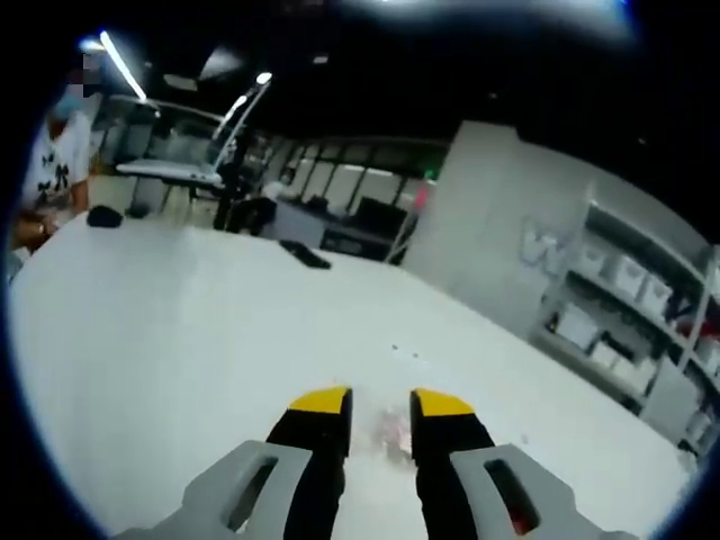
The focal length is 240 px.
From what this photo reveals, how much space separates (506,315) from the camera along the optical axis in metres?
2.180

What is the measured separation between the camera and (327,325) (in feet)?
1.104

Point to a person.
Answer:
[51,169]

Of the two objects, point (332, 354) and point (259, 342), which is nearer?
point (259, 342)

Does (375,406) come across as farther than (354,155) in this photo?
No

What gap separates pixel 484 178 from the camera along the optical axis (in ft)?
7.568

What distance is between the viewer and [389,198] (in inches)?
148.30

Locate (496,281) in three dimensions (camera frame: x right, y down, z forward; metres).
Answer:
(1.276, 0.021, 2.271)

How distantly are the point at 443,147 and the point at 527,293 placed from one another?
2.524 meters

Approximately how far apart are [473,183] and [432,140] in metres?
1.344

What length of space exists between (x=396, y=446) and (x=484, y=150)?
2.982 meters

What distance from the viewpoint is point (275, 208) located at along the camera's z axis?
2.577 metres

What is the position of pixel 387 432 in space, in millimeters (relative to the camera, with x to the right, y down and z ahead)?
(12, 141, 188)

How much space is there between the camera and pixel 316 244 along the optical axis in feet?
6.890

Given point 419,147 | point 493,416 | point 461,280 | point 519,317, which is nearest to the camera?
point 493,416

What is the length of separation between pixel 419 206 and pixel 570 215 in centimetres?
175.1

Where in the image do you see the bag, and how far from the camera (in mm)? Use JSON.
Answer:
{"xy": [392, 433], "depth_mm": 188}

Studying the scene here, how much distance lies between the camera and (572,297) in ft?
5.702

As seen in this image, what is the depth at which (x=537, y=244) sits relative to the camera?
204.1 cm
